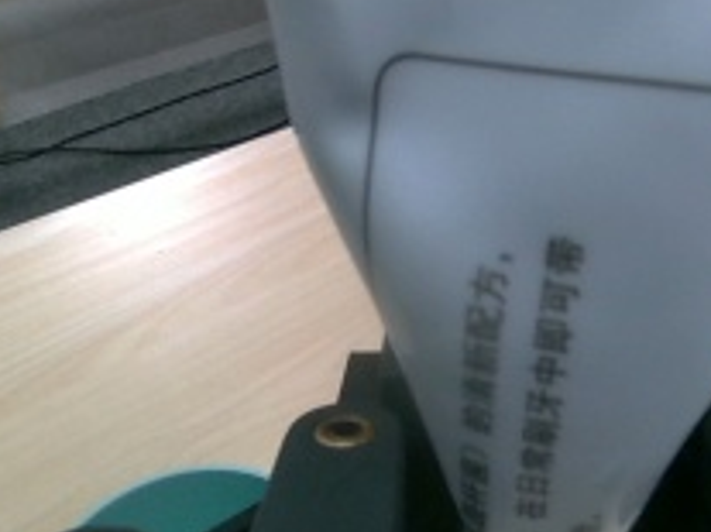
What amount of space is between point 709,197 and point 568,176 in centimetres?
1.0

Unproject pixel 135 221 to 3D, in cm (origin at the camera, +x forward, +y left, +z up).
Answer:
(43.9, 12.2, 2.5)

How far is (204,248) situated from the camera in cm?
42.7

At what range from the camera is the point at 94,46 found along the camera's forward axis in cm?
171.7

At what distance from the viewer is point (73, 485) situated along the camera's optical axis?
1.076 feet

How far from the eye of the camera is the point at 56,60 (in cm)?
166.7

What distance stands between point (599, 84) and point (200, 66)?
69.99 inches

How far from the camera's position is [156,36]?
5.831 feet

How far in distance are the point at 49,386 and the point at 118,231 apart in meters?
0.104

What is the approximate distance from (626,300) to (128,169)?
1.458 m

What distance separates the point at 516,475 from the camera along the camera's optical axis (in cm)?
6.6

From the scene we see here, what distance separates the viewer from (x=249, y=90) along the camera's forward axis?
1.694 m

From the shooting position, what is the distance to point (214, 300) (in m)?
0.402

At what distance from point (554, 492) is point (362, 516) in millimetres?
18

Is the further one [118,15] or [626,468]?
[118,15]

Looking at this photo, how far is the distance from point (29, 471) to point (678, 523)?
313mm

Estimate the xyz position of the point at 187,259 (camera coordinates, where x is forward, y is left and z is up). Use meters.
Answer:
(0.421, 0.090, 0.004)

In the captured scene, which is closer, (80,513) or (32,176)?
(80,513)

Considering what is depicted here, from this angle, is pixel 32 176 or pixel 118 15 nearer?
pixel 32 176

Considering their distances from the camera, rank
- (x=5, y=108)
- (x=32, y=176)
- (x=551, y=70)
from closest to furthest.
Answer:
(x=551, y=70) → (x=32, y=176) → (x=5, y=108)

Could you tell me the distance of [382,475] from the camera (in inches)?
2.63

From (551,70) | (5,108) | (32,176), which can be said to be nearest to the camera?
(551,70)

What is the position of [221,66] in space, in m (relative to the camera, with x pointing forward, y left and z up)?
(1.743, 0.298, 0.453)
